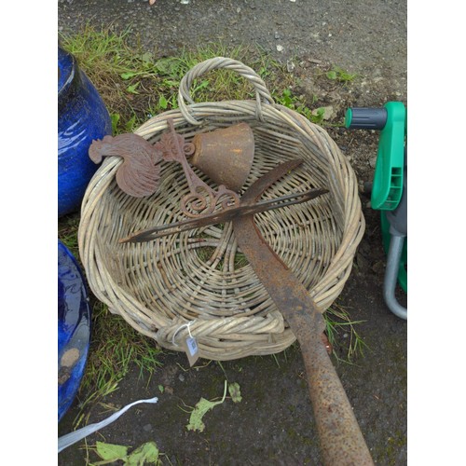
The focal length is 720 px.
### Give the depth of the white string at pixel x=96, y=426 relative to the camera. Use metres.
1.32 metres

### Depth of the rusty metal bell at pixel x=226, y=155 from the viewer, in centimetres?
129 centimetres

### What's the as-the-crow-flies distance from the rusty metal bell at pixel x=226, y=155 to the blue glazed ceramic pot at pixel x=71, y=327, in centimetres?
42 centimetres

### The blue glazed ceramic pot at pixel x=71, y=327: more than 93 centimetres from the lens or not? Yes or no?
yes

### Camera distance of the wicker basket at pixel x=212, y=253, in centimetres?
141 centimetres

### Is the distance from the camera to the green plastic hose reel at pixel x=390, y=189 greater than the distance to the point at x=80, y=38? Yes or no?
no

